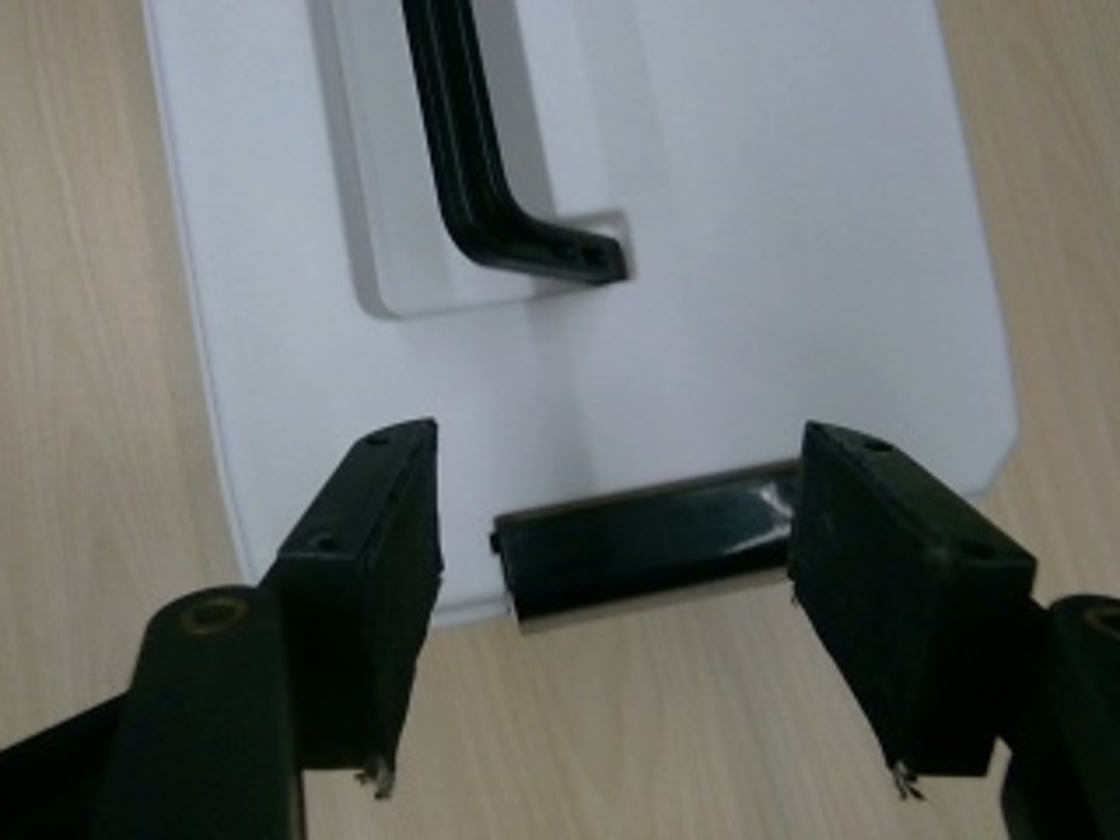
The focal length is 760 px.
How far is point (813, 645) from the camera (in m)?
0.310
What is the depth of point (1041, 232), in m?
0.329
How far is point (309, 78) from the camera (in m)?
0.165
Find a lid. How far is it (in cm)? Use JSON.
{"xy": [782, 229], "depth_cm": 16.9}
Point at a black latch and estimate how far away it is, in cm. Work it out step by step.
Location: (649, 540)
Opposite edges: (642, 489), (663, 592)
Apparent span = √((663 - 642)² + (592 - 489)²) = 105 px
True span ≈ 2.3 cm
Depth = focal length · true span / apparent span = 760 · 2.3 / 105 = 16.6 cm
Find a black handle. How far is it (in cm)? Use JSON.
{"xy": [477, 145], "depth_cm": 13.2}
